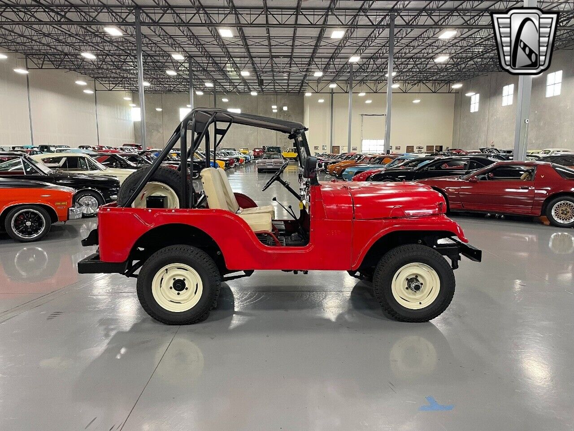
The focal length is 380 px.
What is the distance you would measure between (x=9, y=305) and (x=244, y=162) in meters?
32.2

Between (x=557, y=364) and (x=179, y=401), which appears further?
(x=557, y=364)

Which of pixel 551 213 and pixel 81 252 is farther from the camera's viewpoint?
pixel 551 213

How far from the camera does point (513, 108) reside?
29.6 metres

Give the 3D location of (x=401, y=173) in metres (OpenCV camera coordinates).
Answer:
(3.53, -1.30, 11.79)

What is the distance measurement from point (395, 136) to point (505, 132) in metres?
12.5

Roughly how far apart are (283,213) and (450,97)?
38.0m

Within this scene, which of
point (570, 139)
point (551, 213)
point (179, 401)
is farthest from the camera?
point (570, 139)

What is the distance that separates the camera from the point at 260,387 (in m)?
2.73

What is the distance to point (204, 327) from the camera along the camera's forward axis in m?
3.65

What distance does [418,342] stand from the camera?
11.1 ft

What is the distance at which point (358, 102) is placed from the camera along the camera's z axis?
41.8 meters

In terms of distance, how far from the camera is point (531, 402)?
2561 mm

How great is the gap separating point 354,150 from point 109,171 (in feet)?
110

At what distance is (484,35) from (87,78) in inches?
1428

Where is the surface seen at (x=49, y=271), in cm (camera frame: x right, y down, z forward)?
(-331, 78, 530)

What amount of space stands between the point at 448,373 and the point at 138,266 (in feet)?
9.86

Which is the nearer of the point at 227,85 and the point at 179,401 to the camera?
the point at 179,401

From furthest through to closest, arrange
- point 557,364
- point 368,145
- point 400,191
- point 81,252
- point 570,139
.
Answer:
point 368,145
point 570,139
point 81,252
point 400,191
point 557,364

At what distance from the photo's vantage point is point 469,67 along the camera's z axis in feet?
105

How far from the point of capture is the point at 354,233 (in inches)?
142

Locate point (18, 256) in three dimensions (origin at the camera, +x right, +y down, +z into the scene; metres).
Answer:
(-4.27, 0.65, 6.06)

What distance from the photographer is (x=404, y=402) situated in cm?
257
